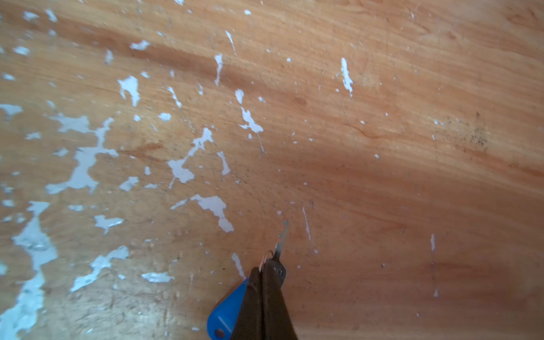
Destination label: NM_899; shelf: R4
Prompt: Checking: how far is the small silver key seen at (282, 236) from my camera right now? I need it in centimetres. Just the number.
Response: 13.3

Prompt: At what distance from the camera does the surface at (40, 193) appear? I need it in centimetres. Just the number.
Response: 10.4

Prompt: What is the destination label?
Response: NM_899

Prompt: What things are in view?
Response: A worn wooden surface, a blue tag with a thin metal piece, and dark gripper fingers.

Prompt: Estimate the camera's range to the surface at (292, 236). I need it in centimetres. Just the number.
Response: 13.5

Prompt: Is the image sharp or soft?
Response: Somewhat soft and blurry

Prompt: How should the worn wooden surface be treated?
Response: Gently, without scraping its finish

